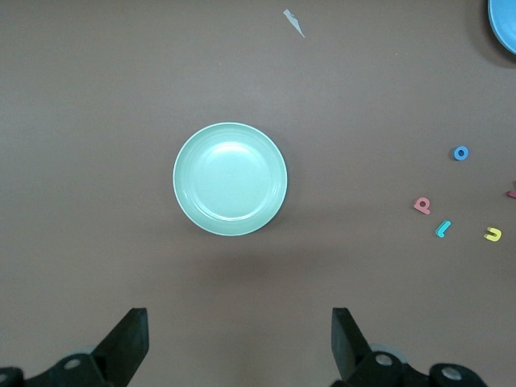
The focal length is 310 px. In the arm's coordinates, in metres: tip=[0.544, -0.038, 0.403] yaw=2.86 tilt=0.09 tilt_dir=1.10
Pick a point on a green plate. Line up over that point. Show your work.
Green plate: at (230, 169)
Going straight down, the gripper lands at: (258, 191)
Offset right in the image ≈ -0.050 m
Offset up in the image ≈ 0.040 m
Image right, in the arm's axes = (cos(yaw), sin(yaw)) = (cos(2.86), sin(2.86)) = (-0.961, 0.278)
Image up, in the arm's axes = (-sin(yaw), cos(yaw)) = (-0.278, -0.961)
Move = offset right · image right + offset up · image up = -0.050 · (-0.961, 0.278) + 0.040 · (-0.278, -0.961) = (0.037, -0.052) m
Goal = tip + move = (0.544, -0.038) + (0.037, -0.052) = (0.581, -0.090) m
Distance to move = √(0.037² + (-0.052)²) = 0.064 m
Lined up already (within 0.02 m)? 0.064 ≥ 0.02, so no
